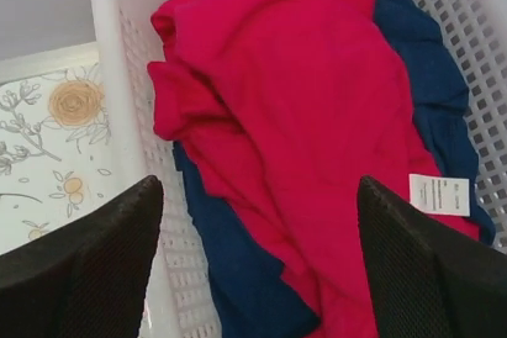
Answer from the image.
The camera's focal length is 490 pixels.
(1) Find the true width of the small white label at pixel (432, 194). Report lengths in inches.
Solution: Roughly 0.9 in
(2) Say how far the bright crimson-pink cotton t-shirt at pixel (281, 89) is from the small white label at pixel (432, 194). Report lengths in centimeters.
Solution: Roughly 11.8 cm
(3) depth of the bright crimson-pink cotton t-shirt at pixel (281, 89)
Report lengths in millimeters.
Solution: Roughly 290 mm
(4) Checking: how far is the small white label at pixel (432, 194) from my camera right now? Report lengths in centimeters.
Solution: Roughly 30.8 cm
